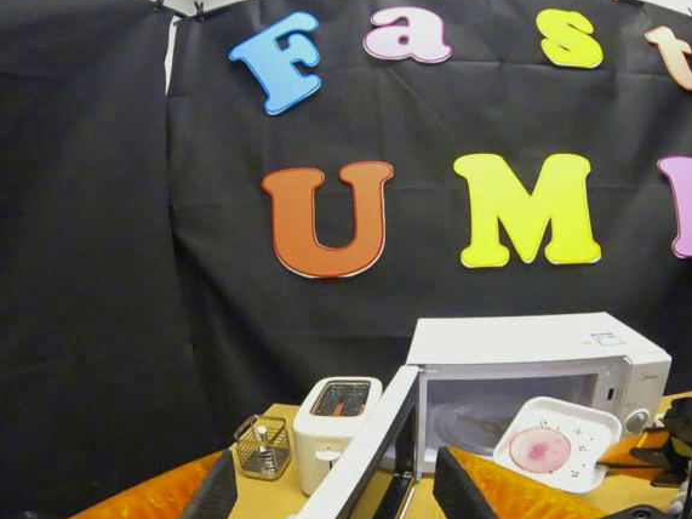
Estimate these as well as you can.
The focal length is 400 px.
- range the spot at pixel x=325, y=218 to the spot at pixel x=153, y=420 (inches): 27
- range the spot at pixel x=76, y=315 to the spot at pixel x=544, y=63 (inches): 50
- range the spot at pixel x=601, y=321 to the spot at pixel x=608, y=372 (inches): 7
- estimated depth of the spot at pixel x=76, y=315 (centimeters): 66
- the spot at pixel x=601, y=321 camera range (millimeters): 572
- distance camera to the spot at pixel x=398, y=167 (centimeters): 85
